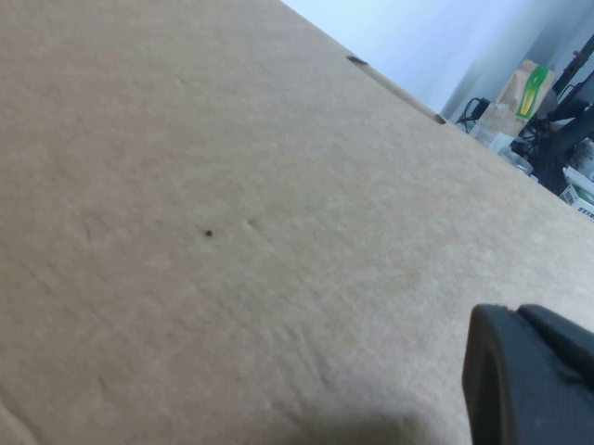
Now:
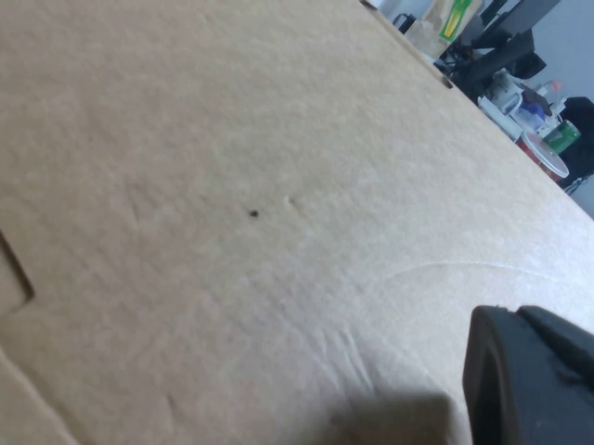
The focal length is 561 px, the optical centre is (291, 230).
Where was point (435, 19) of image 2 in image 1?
[510, 100]
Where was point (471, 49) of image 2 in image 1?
[549, 122]
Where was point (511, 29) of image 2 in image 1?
[588, 98]
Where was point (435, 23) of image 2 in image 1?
[510, 104]
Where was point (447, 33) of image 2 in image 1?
[524, 112]
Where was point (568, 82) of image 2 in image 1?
out of view
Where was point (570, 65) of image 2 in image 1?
out of view
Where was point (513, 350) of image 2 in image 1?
on the gripper
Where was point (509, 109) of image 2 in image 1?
out of view
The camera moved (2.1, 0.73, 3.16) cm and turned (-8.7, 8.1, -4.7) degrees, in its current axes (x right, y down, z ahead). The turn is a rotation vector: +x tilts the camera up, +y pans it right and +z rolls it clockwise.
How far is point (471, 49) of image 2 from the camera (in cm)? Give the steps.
In image 1: (549, 122)
Lens distortion: small
Without the rotation = (549, 122) rotated by (8.7, -8.1, 4.7) degrees = (477, 57)
Shift in y = 57 − 49 = 8 px, too small to triangulate
Estimated depth ≈ 131.4 cm
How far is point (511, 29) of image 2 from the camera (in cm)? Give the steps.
In image 1: (588, 98)
Lens distortion: small
Without the rotation = (588, 98) rotated by (8.7, -8.1, 4.7) degrees = (516, 37)
Shift in y = 37 − 29 = 8 px, too small to triangulate
Estimated depth ≈ 139.5 cm
